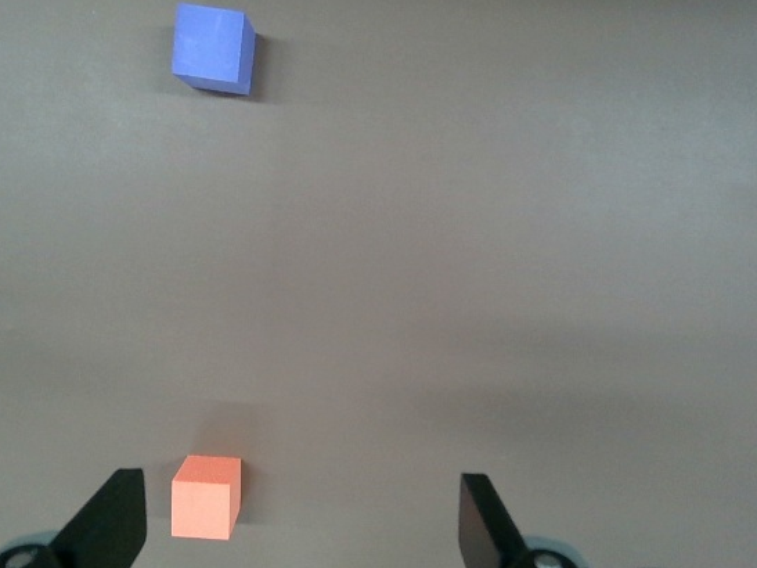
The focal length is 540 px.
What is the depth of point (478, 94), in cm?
53.8
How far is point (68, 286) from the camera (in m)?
0.569
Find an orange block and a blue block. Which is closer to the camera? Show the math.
Orange block: pixel (205, 500), depth ≈ 54.7 cm
Blue block: pixel (215, 39), depth ≈ 47.1 cm
Comparison: 47.1 < 54.7
Answer: blue block
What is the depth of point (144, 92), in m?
0.536
